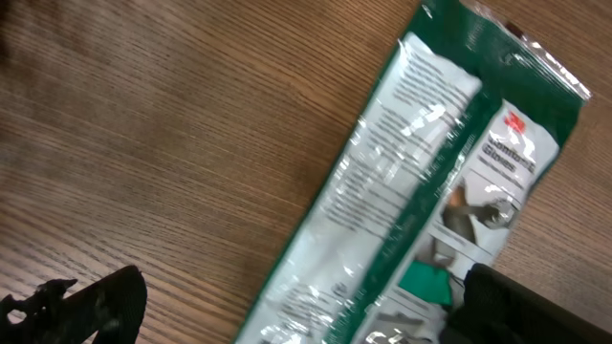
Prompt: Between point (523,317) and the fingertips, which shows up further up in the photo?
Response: In the photo, the fingertips appear further up.

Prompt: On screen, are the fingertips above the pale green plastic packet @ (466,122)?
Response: No.

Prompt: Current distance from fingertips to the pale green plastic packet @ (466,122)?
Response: The gap is 5.9 inches.

